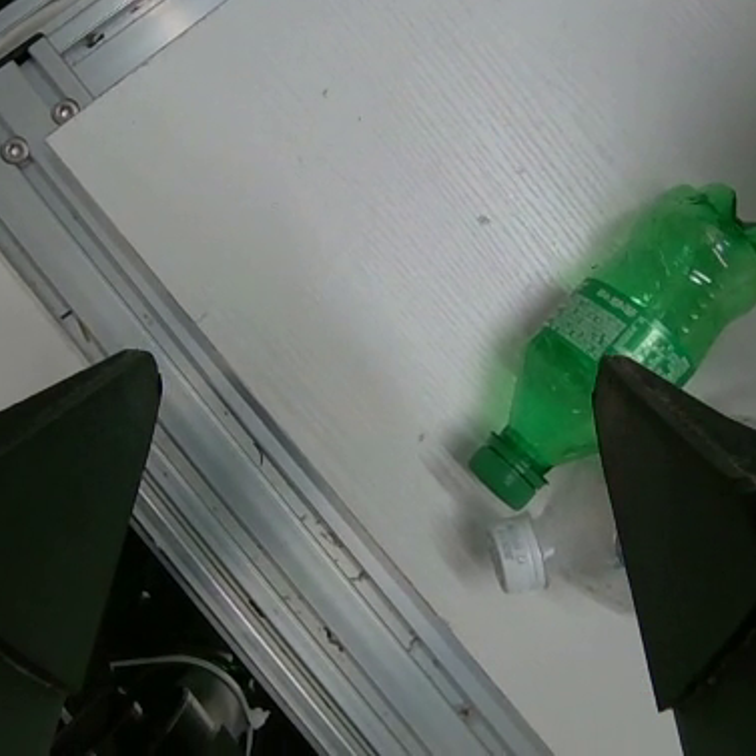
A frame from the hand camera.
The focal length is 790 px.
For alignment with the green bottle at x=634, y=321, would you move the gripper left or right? Right.
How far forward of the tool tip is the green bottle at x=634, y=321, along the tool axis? 105 millimeters.
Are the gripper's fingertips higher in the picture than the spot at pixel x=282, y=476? Yes.
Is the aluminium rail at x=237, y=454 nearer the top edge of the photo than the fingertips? No.
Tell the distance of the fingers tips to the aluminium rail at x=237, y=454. 231 millimeters.
